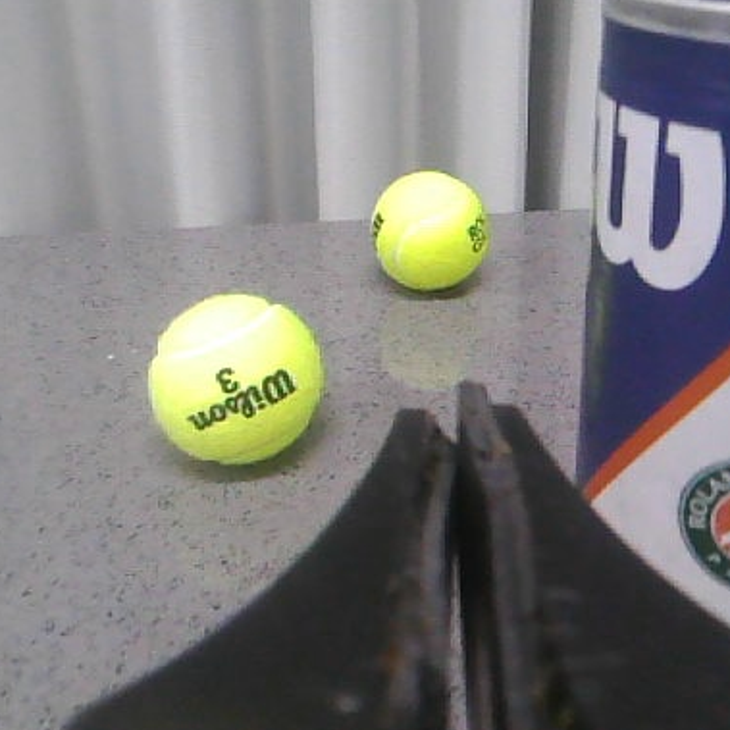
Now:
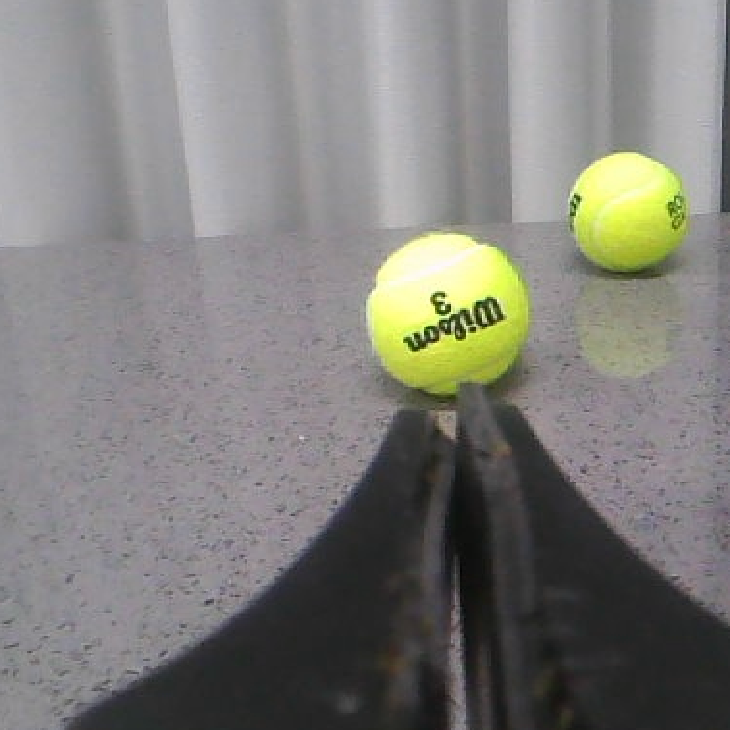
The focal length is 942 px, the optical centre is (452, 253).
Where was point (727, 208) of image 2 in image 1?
[529, 206]
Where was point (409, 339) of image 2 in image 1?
[193, 418]
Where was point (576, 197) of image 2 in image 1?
[379, 218]
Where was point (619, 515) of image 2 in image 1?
hidden
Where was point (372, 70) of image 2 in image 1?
[164, 62]
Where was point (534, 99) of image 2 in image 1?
[339, 97]
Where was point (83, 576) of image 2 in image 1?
out of view
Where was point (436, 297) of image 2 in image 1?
[222, 374]
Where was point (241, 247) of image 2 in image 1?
[19, 252]
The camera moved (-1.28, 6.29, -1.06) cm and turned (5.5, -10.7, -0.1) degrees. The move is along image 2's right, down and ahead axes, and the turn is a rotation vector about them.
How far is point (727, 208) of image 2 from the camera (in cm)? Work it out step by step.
Same point in image 1: (529, 206)
Lens distortion: small
With the camera's turn undone = (529, 206) rotated by (-5.5, 10.7, 0.1) degrees = (711, 297)
Parallax in y = 297 - 208 = 89 px
Pixels from centre = 297 - 253 = 44 px
Depth = (focal length · move down - pixels from centre · move ahead) / parallax = (942 · 6.29 - 44 · (-1.06)) / 89 = (5925.18 - (-46.64)) / 89 = 5971.82 / 89 = 67.1 cm
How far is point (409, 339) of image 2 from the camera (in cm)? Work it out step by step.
Same point in image 1: (193, 418)
Lens distortion: small
With the camera's turn undone = (193, 418) rotated by (-5.5, 10.7, 0.1) degrees = (371, 506)
Parallax in y = 506 - 339 = 167 px
Pixels from centre = 506 - 253 = 253 px
Depth = (focal length · move down - pixels from centre · move ahead) / parallax = (942 · 6.29 - 253 · (-1.06)) / 167 = (5925.18 - (-268.18)) / 167 = 6193.36 / 167 = 37.1 cm
